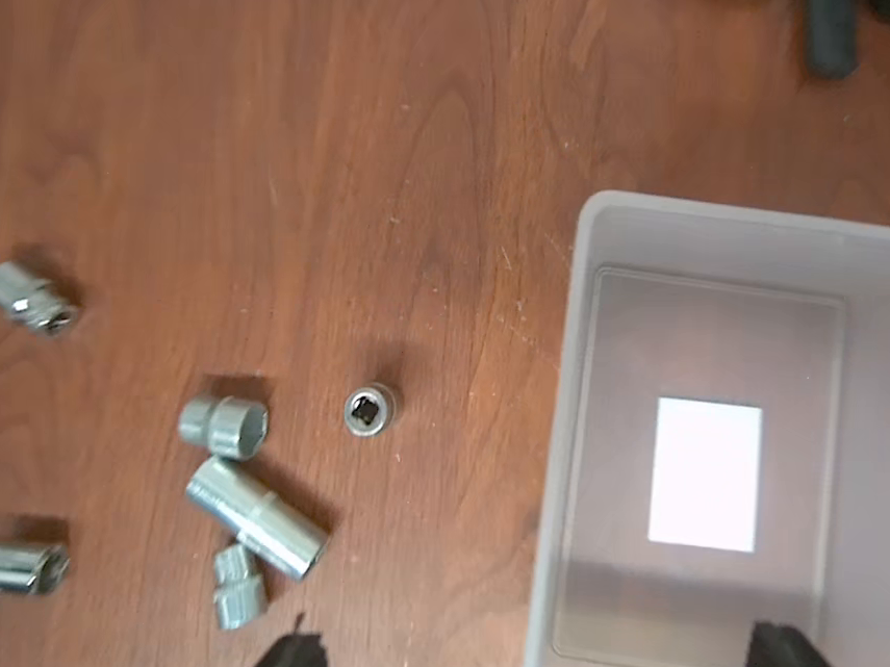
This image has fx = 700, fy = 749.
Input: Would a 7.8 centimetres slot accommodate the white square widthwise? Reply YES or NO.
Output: YES.
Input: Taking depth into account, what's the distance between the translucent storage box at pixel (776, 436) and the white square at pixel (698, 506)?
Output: 3.6 centimetres.
